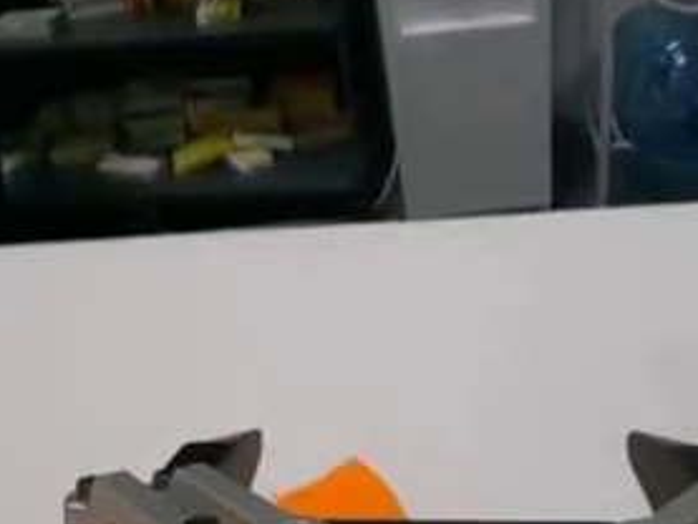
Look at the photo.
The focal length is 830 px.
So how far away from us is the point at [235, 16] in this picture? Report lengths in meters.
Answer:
The point at [235, 16] sits about 1.555 m away.
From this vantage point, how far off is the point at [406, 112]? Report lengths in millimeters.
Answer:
Estimated at 1530 mm.
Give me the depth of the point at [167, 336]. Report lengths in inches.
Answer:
Roughly 15.7 in.
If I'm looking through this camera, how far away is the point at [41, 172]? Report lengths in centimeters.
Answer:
Looks like 182.7 cm.
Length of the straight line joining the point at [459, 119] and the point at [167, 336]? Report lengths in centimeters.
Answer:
Estimated: 120.6 cm.
